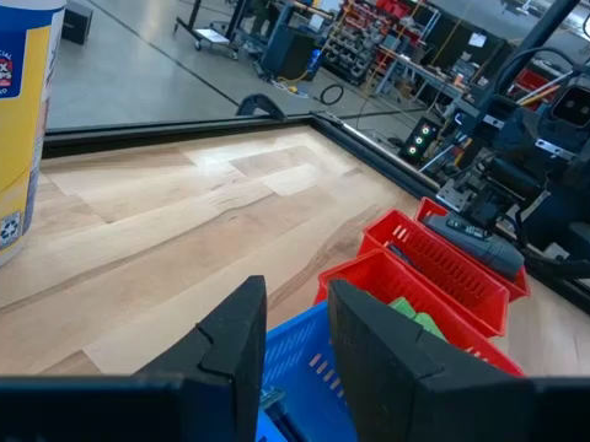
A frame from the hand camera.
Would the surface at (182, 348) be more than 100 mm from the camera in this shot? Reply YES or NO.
NO

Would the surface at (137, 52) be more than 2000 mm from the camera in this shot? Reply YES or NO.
YES

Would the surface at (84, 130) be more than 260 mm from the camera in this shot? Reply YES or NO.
YES

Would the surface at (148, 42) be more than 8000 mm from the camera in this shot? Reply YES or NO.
NO

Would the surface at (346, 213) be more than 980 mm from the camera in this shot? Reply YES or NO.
NO

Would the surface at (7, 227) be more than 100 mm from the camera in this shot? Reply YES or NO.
YES

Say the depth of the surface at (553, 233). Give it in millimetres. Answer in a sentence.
Relative to the camera, the surface at (553, 233) sits at a depth of 714 mm.

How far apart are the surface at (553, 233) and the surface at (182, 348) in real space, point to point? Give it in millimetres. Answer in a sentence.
The Euclidean distance from the surface at (553, 233) to the surface at (182, 348) measures 794 mm.

